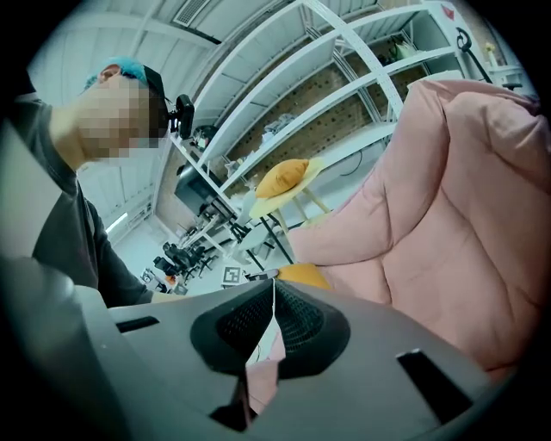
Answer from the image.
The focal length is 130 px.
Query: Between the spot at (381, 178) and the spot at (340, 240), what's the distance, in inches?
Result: Around 9.3 inches.
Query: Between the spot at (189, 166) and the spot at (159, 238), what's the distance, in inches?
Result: Around 171.1 inches.
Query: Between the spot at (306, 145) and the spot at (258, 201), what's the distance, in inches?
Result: Around 46.1 inches.
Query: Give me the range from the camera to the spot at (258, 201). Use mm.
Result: Around 975 millimetres.
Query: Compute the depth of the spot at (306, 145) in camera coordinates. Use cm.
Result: Around 158.0 centimetres.
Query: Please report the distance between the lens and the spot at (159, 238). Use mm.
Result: Around 4171 millimetres.
